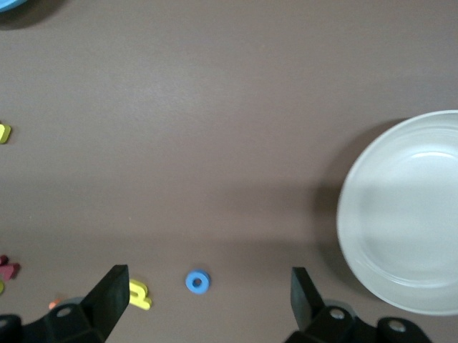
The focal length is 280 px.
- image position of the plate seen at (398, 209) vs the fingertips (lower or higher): Higher
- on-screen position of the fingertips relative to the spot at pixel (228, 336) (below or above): Above
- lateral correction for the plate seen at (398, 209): Right
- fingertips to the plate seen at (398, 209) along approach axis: 5 inches
